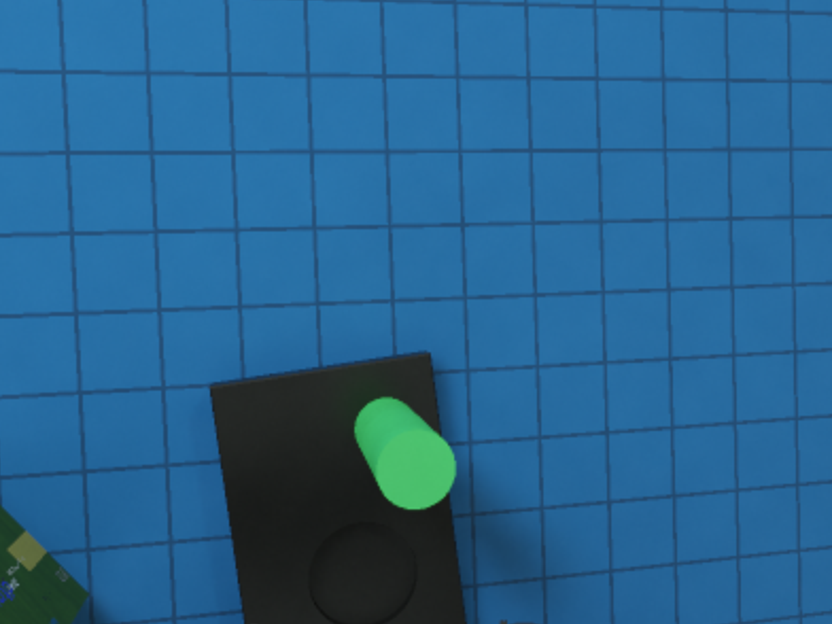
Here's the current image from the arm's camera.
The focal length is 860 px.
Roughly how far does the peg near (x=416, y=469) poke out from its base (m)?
0.050 m
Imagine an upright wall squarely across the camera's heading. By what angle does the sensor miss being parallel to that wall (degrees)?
81 deg
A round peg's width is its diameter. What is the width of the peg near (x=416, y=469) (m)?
0.016 m
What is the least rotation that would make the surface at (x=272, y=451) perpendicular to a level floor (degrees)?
90 deg
